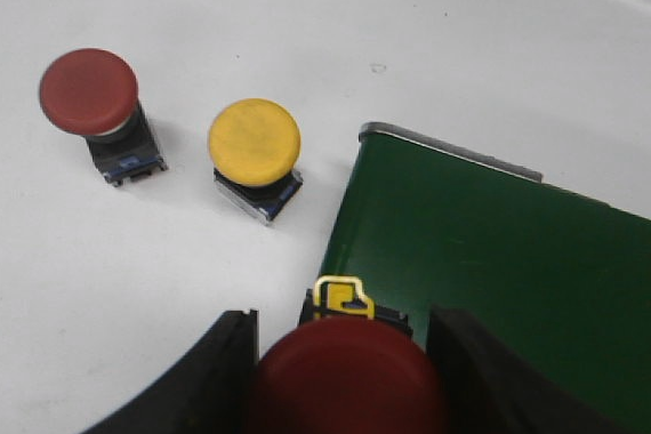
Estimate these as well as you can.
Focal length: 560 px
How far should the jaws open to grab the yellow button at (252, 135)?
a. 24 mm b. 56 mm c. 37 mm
c
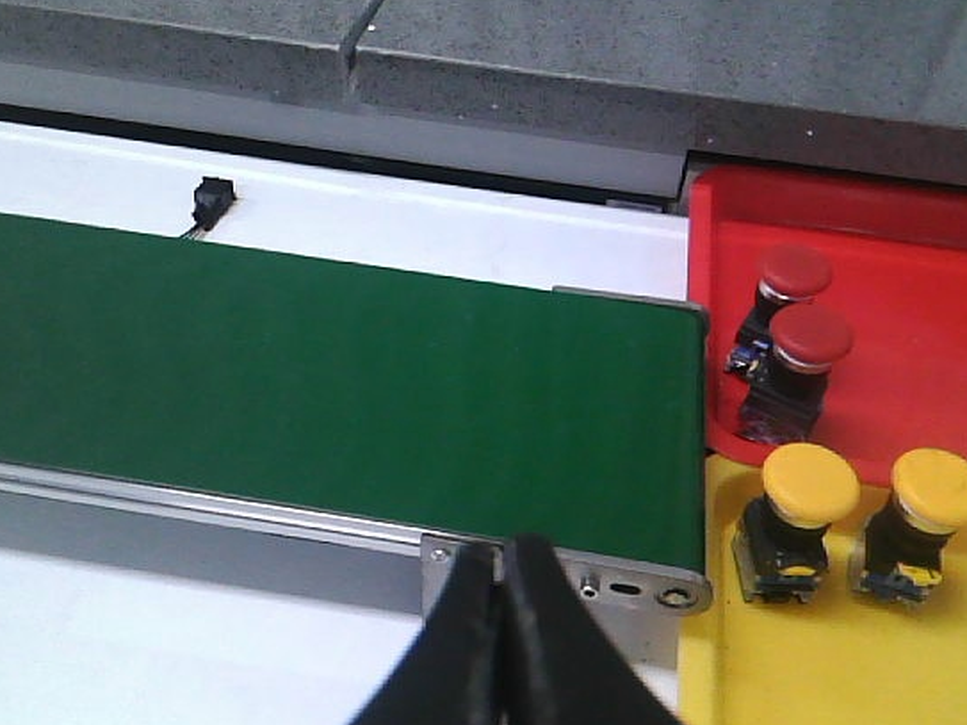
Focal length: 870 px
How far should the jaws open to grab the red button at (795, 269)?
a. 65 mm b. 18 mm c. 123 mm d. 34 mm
d
